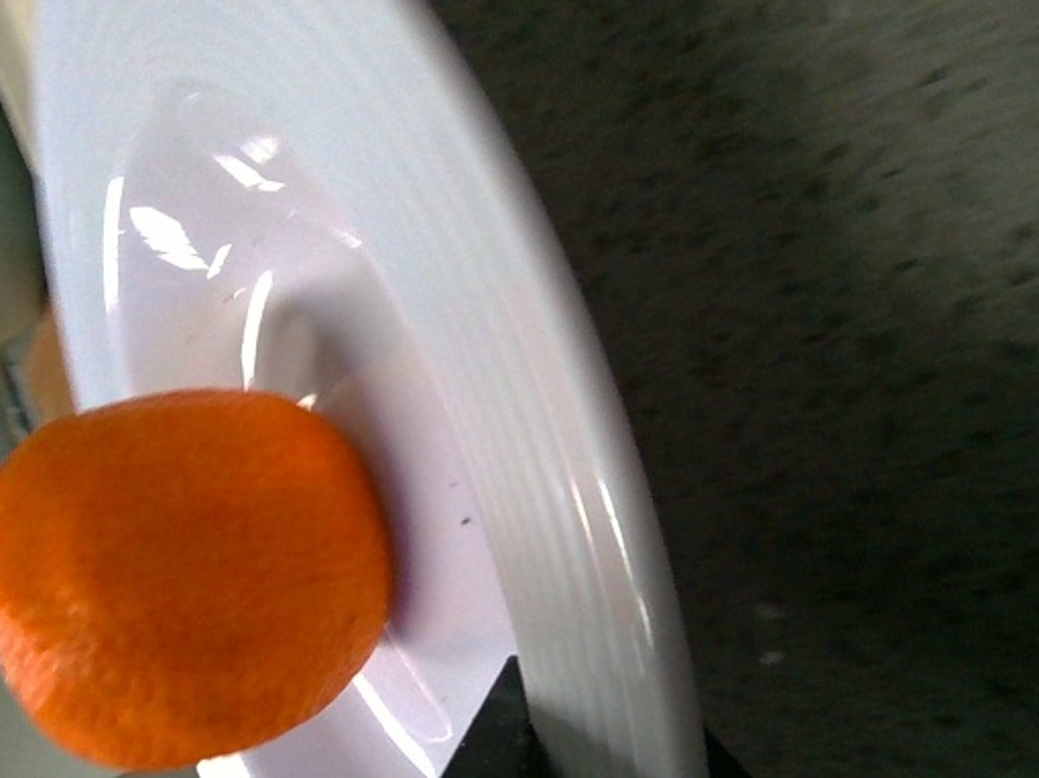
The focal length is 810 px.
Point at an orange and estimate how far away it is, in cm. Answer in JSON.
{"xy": [181, 567], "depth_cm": 12.8}
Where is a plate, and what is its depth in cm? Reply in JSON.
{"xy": [291, 208], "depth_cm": 13.9}
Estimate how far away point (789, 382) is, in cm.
8.5
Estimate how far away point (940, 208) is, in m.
0.069
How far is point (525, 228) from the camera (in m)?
0.063
